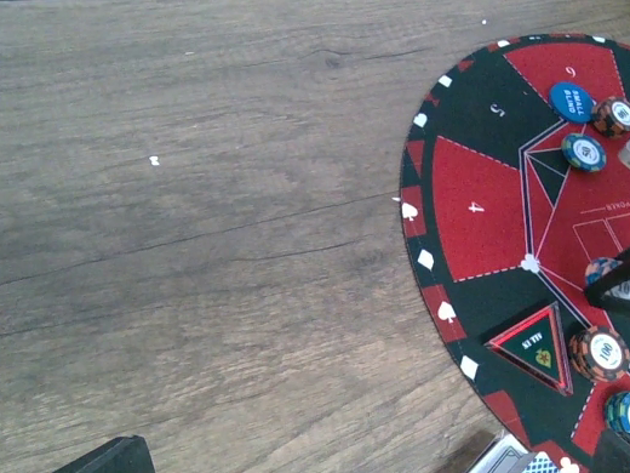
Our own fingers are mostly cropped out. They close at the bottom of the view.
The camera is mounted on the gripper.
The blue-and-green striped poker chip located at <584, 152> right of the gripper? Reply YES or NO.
YES

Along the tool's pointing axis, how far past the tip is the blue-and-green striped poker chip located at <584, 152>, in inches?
Close to 14.4 in.

